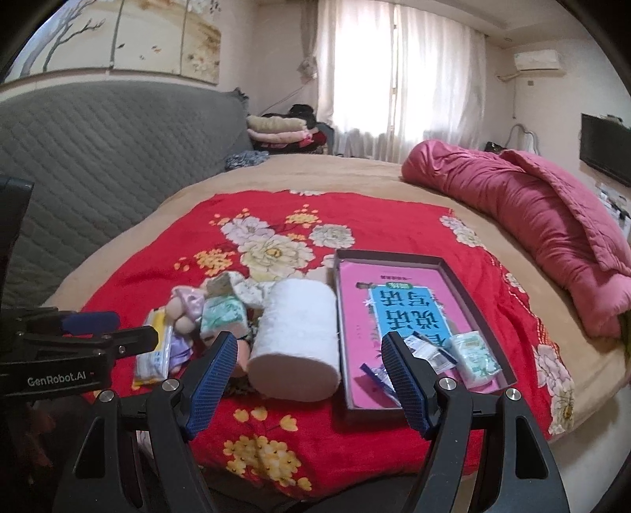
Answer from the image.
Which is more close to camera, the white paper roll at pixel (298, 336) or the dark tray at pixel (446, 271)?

the white paper roll

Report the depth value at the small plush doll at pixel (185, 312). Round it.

28 cm

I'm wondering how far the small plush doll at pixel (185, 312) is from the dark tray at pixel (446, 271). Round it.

45 cm

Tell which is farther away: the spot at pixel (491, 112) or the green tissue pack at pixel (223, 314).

the spot at pixel (491, 112)

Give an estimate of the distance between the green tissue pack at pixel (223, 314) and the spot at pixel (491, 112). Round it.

379 cm

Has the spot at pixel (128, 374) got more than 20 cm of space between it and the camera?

yes

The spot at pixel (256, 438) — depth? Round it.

20 cm

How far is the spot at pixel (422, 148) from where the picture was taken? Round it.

105 cm

